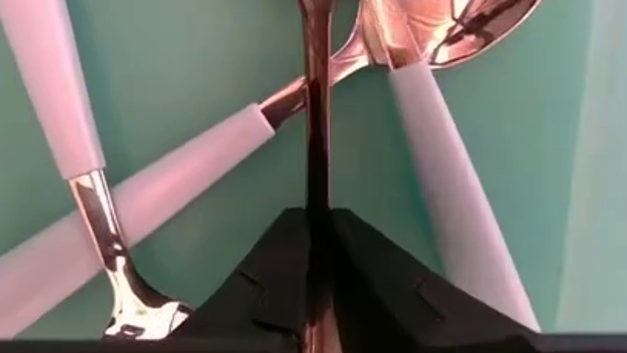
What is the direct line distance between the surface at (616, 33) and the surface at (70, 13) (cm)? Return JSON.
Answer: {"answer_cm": 10.4}
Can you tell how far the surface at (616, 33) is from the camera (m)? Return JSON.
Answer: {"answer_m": 0.101}
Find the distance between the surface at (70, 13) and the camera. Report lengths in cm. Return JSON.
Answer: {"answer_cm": 8.7}
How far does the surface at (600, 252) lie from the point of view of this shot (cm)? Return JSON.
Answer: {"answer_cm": 10.7}
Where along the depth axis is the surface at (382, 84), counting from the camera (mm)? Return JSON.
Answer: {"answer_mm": 94}
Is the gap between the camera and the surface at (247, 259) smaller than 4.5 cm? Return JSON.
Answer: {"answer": false}
